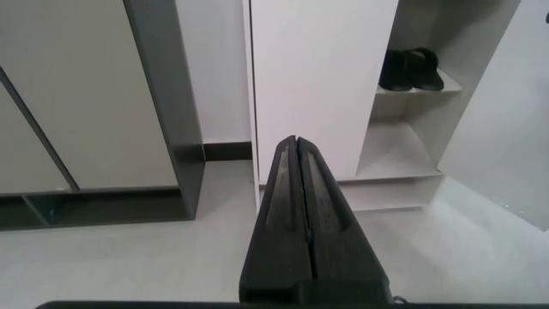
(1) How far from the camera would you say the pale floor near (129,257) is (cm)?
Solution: About 69.0 centimeters
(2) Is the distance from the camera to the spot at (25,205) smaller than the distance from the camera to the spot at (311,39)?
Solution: No
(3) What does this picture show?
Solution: A black gripper reaches out over a pale floor toward white and grey cabinets, one with dark footwear on an open shelf.
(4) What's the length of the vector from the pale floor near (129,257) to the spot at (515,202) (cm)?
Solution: About 90.8 centimeters
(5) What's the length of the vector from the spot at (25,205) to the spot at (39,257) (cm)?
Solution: About 14.9 centimeters
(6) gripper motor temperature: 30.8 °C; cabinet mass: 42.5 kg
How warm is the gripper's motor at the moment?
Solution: The gripper's motor is at 30.8 °C.
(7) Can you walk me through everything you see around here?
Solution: White and grey cabinets stand along a pale floor, and a pair of dark shoes or slippers sits on an open shelf at the right. A black gripper points into the view from the bottom, with its long fingers close together in the middle.
